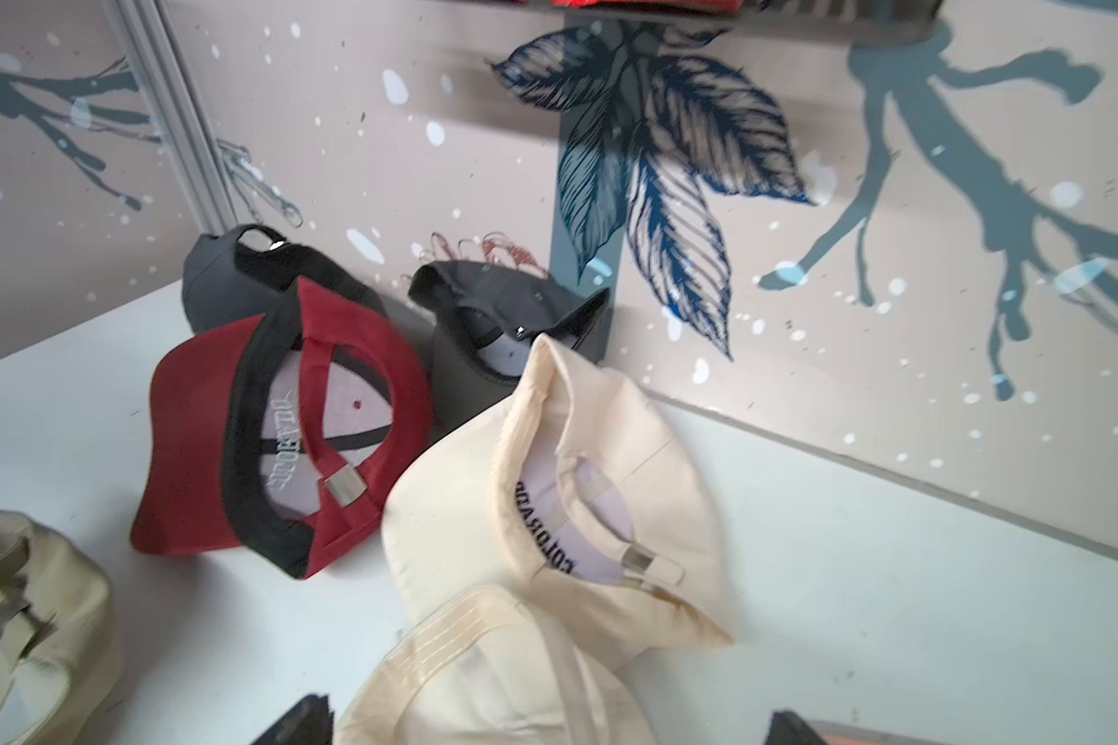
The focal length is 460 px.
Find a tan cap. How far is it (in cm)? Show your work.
Position in the image: (557, 502)
Endpoints: (384, 541), (697, 477)
Apparent size = sqrt((697 - 384)^2 + (541 - 477)^2) = 319 px
Physical size: about 24.8 cm
Depth = focal length * physical size / apparent size = 460 * 24.8 / 319 = 35.8 cm
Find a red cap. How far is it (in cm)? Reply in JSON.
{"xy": [205, 508], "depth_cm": 35.4}
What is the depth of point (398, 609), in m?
0.326
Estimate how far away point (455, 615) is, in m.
0.262
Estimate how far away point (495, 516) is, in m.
0.325
